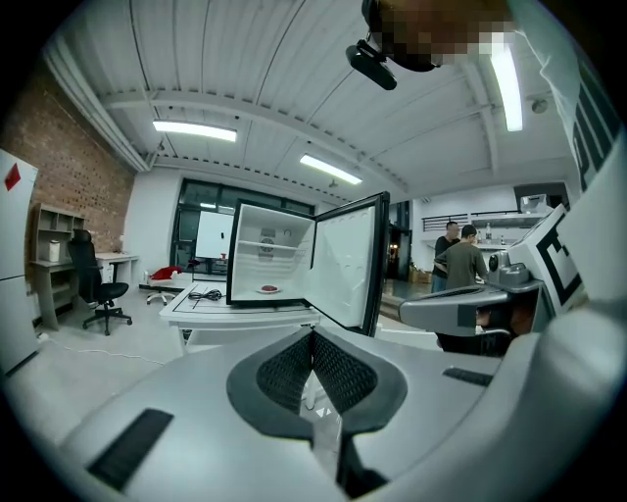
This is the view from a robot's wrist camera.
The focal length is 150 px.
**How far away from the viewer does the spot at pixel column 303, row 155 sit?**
1.9 metres

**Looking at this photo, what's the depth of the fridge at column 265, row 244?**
0.8 metres

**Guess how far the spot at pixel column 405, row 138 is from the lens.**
1.6 metres

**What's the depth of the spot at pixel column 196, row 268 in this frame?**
2.8 metres

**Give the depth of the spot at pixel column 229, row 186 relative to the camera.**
3.1 metres

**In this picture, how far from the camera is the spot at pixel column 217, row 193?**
3.0 metres

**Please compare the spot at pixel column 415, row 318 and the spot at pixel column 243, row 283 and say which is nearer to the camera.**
the spot at pixel column 415, row 318

